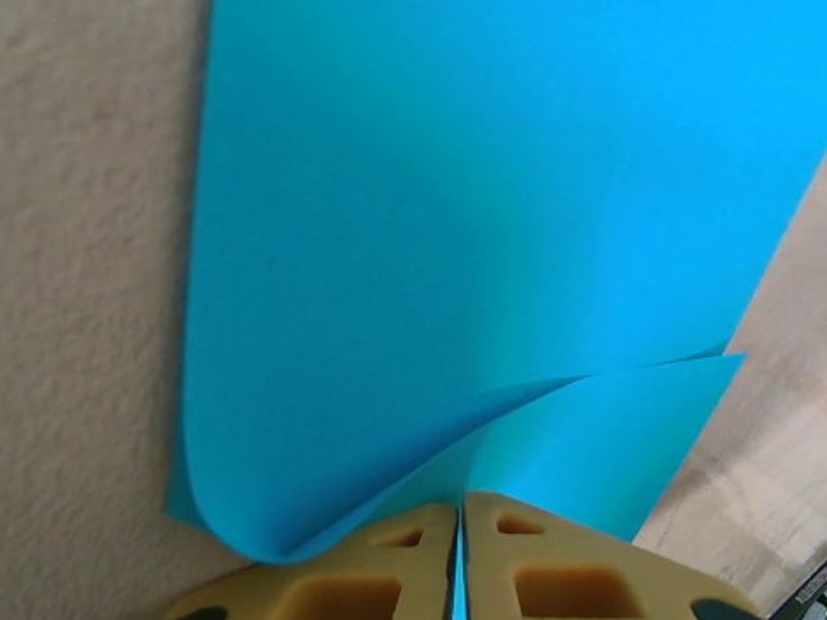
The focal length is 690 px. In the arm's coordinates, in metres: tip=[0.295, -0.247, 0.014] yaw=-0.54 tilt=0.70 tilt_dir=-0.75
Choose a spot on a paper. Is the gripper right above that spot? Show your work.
Paper: at (541, 154)
Going straight down, the gripper lands at: (446, 518)
Gap right in the image: about 0.011 m
Gap up in the image: about 0.051 m
Image right, in the arm's axes = (cos(yaw), sin(yaw)) = (cos(-0.54), sin(-0.54)) = (0.858, -0.514)
Image up, in the arm's axes = (-sin(yaw), cos(yaw)) = (0.514, 0.858)
Move = gap right * image right + gap up * image up = 0.011 * (0.858, -0.514) + 0.051 * (0.514, 0.858) = (0.036, 0.038) m
Target = tip + move = (0.295, -0.247) + (0.036, 0.038) = (0.331, -0.209) m
Distance to move = sqrt(0.036^2 + 0.038^2) = 0.052 m
Lined up (within 0.02 m)? 0.052 >= 0.02, so no
